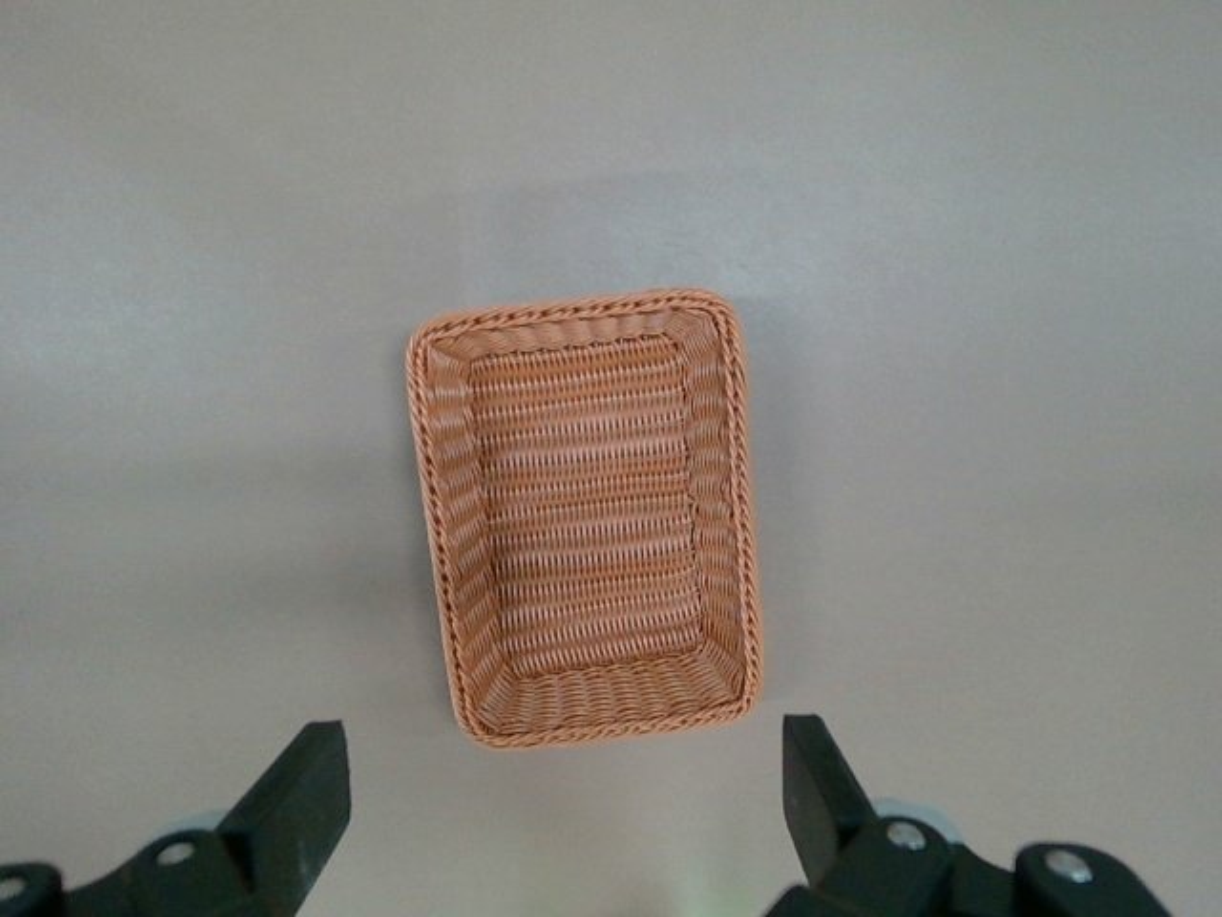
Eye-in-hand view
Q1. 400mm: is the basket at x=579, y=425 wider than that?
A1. no

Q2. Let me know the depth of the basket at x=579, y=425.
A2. approx. 60.1cm

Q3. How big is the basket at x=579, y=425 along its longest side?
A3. approx. 34.1cm

